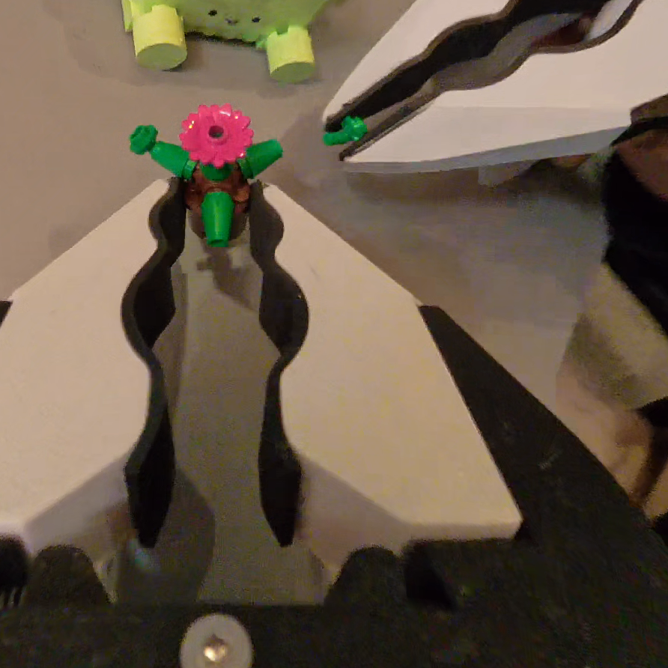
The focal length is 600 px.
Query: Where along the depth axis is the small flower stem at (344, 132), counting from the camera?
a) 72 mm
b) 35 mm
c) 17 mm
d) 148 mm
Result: d
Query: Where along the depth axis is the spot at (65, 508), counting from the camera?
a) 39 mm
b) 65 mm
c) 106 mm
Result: b
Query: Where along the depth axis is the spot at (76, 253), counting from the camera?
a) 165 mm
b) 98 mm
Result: b
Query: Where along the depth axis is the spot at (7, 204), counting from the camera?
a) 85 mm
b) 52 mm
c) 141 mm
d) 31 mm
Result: c
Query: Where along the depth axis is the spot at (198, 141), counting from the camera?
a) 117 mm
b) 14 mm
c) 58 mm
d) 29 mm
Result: a
